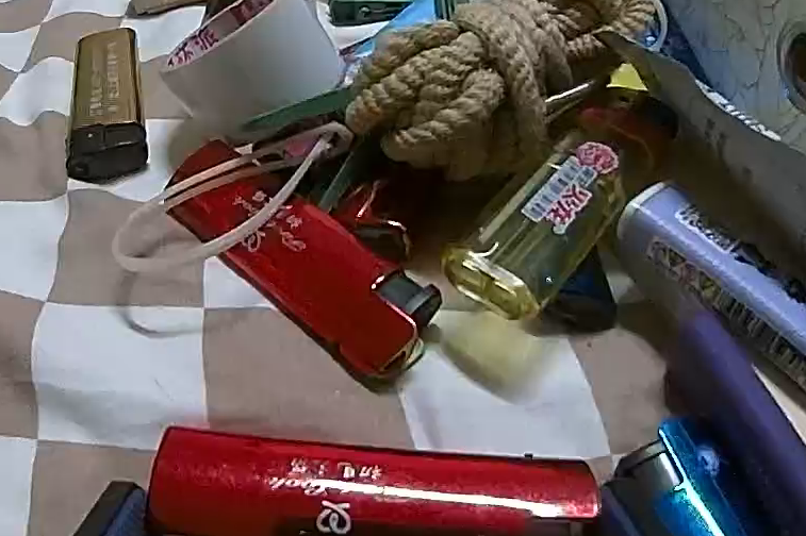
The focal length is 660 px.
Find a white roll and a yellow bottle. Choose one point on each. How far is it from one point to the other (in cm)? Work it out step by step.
White roll: at (262, 56), depth: about 15.0 cm
Yellow bottle: at (545, 219), depth: about 12.9 cm
Offset across the image: about 7.6 cm
Depth offset = 15.0 - 12.9 = 2.1 cm
Distance = sqrt(offset across the image^2 + depth offset^2) = sqrt(7.6^2 + 2.1^2) = 7.9 cm
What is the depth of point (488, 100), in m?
0.129
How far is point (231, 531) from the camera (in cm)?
10.8
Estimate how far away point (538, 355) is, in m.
0.135
